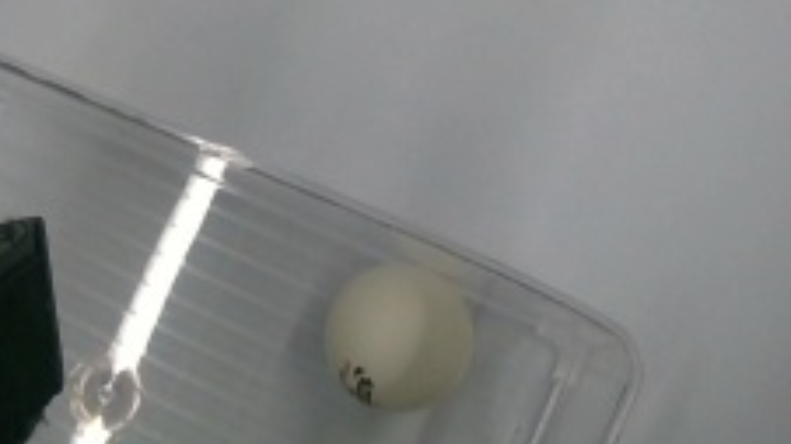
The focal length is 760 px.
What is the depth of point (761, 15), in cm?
23.6
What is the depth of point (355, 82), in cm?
25.1
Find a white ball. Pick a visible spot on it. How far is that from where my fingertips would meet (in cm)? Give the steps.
Where the fingertips would meet: at (425, 246), depth ≈ 11.4 cm
White ball: at (400, 326), depth ≈ 19.4 cm
Forward = object depth - fingertip depth = 19.4 - 11.4 = 8.0 cm
Right of the fingertips ≈ 0.1 cm
Down from the fingertips ≈ 2.6 cm
Total distance = √(forward² + right² + down²) = √(8.0² + 0.1² + 2.6²) = 8.4 cm
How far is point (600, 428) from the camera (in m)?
0.228
